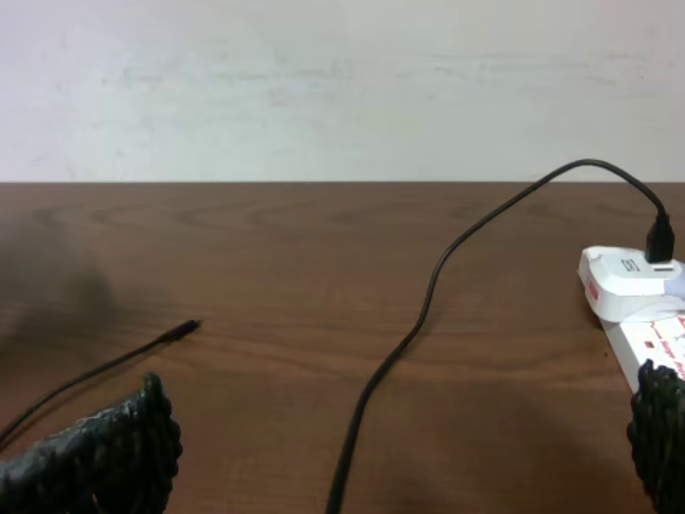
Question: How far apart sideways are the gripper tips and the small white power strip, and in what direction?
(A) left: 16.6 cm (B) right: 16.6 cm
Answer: (B) right: 16.6 cm

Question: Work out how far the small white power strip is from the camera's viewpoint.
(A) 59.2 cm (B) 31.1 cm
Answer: (B) 31.1 cm

